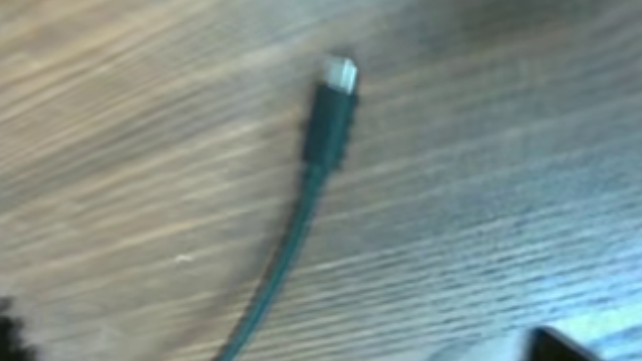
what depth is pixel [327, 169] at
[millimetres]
~168 mm
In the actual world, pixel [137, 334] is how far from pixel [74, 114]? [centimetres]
~7.4 cm
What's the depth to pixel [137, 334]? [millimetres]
~208 mm
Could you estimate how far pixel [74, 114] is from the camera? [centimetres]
~18.5 cm
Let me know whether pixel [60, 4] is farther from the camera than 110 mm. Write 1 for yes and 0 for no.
1
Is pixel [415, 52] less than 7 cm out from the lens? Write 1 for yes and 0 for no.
0
